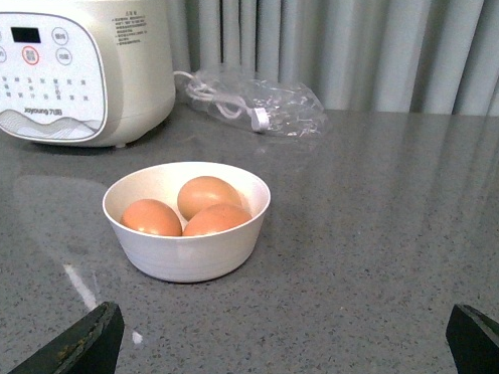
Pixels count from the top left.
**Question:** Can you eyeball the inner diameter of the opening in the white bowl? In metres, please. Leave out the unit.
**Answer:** 0.11

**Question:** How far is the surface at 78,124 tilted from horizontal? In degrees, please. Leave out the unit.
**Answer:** 89

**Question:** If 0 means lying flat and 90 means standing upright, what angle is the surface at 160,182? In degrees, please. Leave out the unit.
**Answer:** 65

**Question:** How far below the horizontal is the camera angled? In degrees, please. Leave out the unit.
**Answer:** 26

